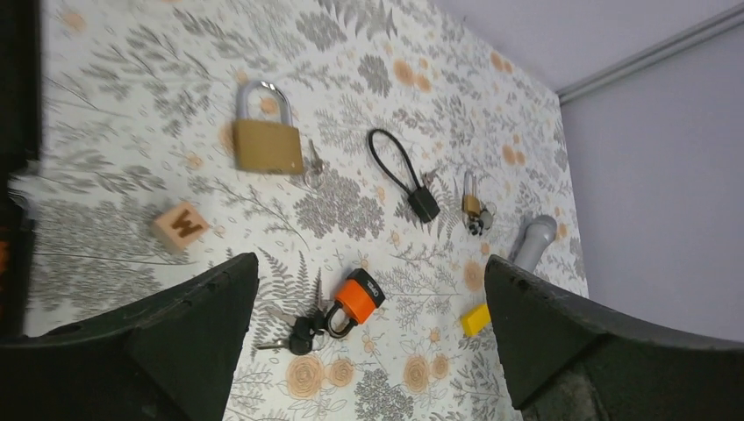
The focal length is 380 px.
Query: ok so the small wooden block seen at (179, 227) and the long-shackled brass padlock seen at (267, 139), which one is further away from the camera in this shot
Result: the long-shackled brass padlock
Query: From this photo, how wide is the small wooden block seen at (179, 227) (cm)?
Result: 3.4 cm
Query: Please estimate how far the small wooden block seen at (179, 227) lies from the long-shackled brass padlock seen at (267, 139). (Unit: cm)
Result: 12.5 cm
